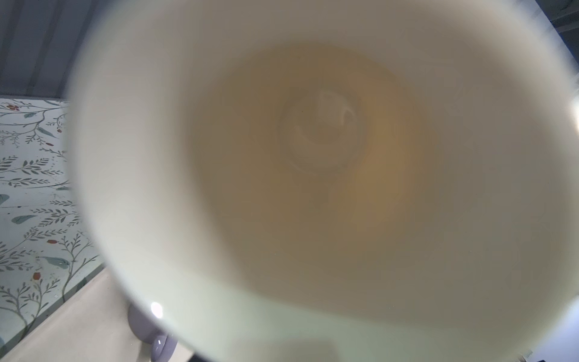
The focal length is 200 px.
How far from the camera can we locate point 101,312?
268 mm

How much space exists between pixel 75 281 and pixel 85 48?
52.3cm

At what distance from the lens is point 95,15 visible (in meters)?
0.46

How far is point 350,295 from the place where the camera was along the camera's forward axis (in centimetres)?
8.2

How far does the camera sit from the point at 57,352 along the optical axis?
0.728 ft

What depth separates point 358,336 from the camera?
6.6 centimetres

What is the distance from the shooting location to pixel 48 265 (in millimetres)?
269

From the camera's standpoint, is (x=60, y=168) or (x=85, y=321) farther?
(x=60, y=168)

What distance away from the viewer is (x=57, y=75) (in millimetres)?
479

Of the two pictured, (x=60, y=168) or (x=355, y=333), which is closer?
(x=355, y=333)

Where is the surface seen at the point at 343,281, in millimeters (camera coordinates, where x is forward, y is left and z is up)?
(89, -23, -41)

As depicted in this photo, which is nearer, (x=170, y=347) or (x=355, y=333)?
(x=355, y=333)

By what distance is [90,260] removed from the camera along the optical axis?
30.4cm

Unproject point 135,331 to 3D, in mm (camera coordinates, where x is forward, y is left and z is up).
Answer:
(276, 210, -192)

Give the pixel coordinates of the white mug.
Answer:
(313, 163)

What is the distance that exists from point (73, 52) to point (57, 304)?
0.53 metres

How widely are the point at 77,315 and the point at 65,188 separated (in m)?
0.22

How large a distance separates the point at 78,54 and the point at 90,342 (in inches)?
23.21
